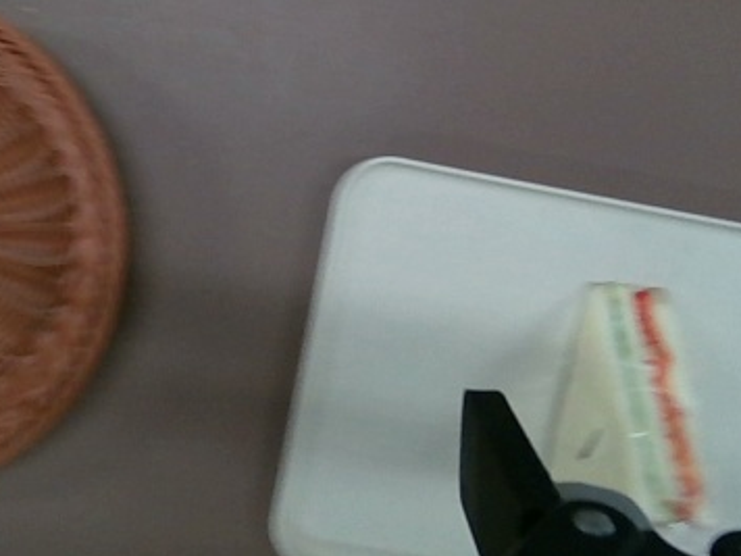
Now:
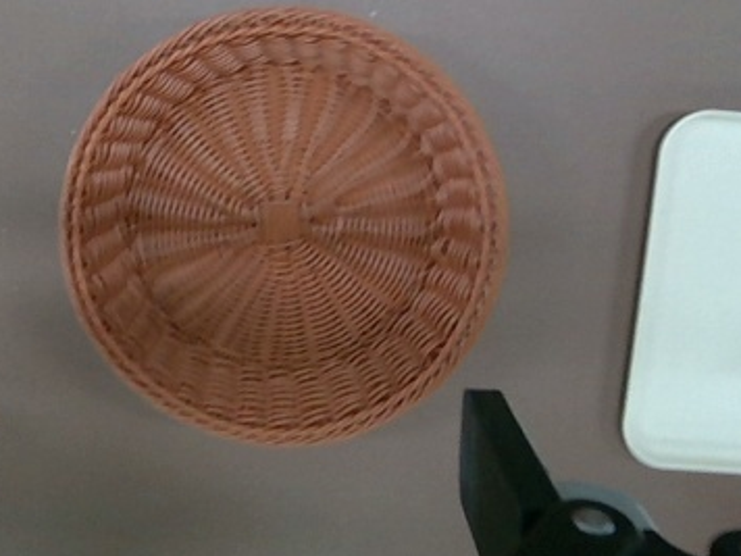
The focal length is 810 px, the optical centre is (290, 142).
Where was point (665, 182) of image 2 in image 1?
[341, 234]
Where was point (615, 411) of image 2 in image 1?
[264, 501]
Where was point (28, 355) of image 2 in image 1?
out of view
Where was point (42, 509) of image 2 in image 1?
out of view
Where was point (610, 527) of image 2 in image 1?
on the gripper
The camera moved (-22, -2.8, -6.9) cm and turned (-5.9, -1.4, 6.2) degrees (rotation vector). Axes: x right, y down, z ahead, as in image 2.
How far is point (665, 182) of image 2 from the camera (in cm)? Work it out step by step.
Same point in image 1: (341, 234)
Lens distortion: small
Without the rotation = (341, 234) rotated by (5.9, 1.4, -6.2) degrees = (366, 143)
Shift in x = 366 - 665 = -299 px
Pixels from centre = 366 - 290 = 76 px
Depth = (focal length * move right - pixels from centre * move ahead) / shift = (810 * (-22) - 76 * (-6.9)) / (-299) = (-17820 - (-524.4)) / (-299) = -17295.6 / (-299) = 57.8 cm
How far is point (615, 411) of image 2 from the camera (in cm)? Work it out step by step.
Same point in image 1: (264, 501)
Lens distortion: small
Without the rotation = (264, 501) rotated by (5.9, 1.4, -6.2) degrees = (317, 405)
Shift in x = 317 - 615 = -298 px
Pixels from centre = 317 - 290 = 27 px
Depth = (focal length * move right - pixels from centre * move ahead) / shift = (810 * (-22) - 27 * (-6.9)) / (-298) = (-17820 - (-186.3)) / (-298) = -17633.7 / (-298) = 59.2 cm
